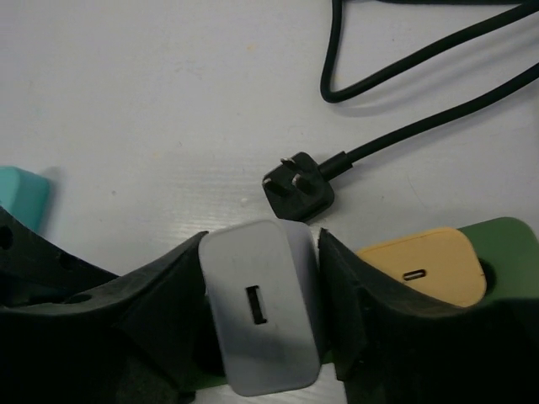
Suppose you skip the black plug except when it is farther from the camera than the white adapter. Do you skip the black plug? No.
If y grows downward from the top of the photo, does the white adapter have a bigger y than the black plug? Yes.
